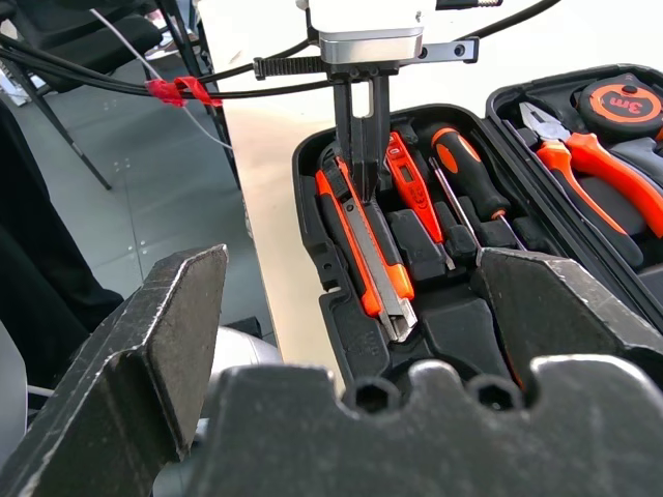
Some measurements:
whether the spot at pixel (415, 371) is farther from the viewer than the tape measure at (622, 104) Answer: no
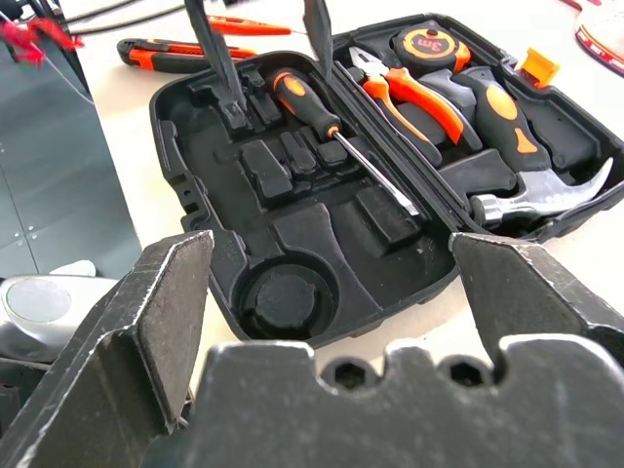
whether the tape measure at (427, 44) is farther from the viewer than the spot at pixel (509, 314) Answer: yes
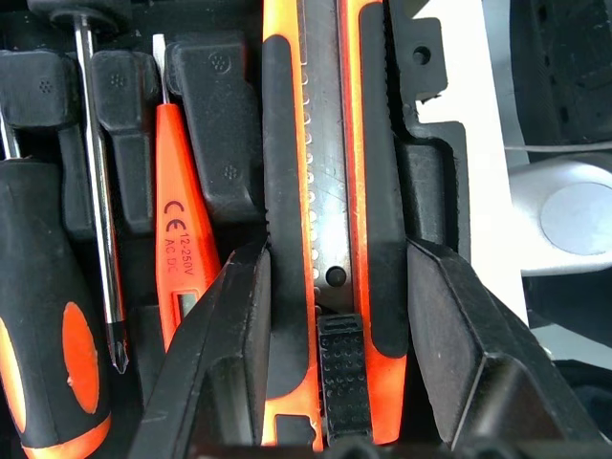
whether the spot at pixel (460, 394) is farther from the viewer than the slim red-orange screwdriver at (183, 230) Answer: no
